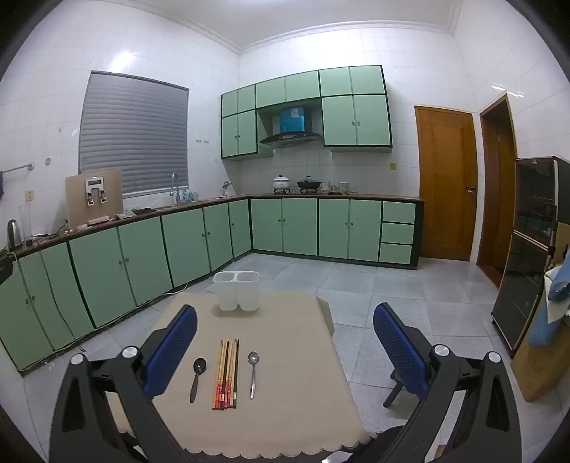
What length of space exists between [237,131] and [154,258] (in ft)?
6.916

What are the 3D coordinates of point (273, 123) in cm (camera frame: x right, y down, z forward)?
(-17.9, -181.7, 297.0)

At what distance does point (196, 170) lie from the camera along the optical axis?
8.551 ft

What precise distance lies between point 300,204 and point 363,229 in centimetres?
78.9

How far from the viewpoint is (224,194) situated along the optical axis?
3124 millimetres

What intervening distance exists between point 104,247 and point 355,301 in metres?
2.014

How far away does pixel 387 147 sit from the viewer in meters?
2.104

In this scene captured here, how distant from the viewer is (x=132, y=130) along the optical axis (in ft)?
5.453

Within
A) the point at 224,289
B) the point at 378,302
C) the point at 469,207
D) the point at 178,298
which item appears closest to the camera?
the point at 224,289

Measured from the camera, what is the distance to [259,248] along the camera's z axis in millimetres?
2997

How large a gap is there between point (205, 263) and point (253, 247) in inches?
36.70

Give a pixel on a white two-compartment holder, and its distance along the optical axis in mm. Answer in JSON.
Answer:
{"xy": [237, 290], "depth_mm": 709}

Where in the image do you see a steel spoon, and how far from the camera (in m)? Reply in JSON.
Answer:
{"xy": [253, 372], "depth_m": 0.459}

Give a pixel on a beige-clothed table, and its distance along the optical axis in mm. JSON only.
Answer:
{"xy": [285, 410], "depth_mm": 352}

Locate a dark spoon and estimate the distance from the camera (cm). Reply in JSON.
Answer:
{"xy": [200, 365], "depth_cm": 46.0}

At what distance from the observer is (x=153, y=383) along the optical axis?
0.059m

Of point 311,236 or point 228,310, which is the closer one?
point 228,310

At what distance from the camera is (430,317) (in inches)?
52.14

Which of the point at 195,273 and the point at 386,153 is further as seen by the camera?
the point at 386,153

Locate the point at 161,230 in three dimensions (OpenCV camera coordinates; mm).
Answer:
(-1072, -103, 1690)

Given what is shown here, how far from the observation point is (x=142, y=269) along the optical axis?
1530mm
